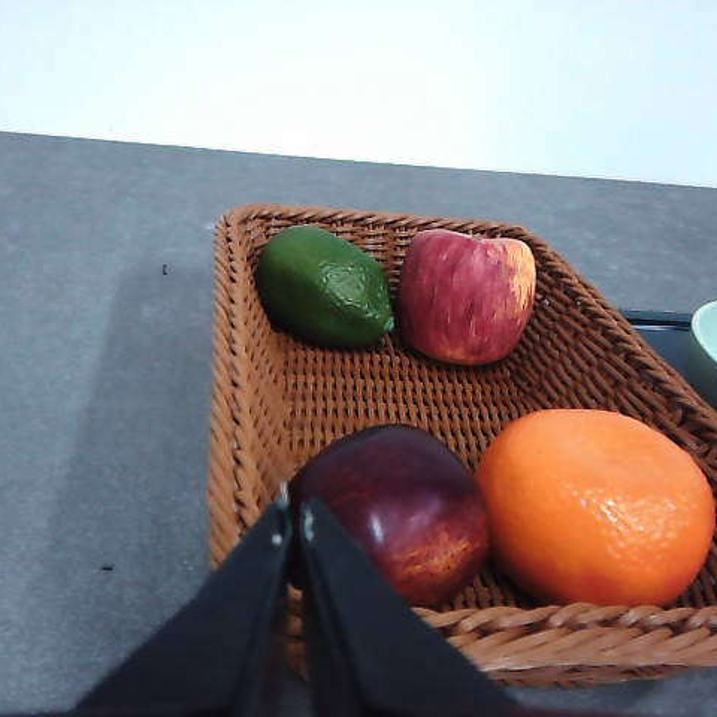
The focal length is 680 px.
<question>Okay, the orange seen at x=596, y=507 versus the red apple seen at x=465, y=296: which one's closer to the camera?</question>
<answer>the orange</answer>
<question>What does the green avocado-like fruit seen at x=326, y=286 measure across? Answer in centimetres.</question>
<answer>8.1 cm</answer>
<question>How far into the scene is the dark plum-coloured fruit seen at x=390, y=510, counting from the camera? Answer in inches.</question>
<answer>7.9 in</answer>
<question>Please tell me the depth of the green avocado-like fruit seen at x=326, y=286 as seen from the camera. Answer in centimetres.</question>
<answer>34.7 cm</answer>
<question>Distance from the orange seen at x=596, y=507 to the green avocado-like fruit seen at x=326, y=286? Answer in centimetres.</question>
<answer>17.8 cm</answer>
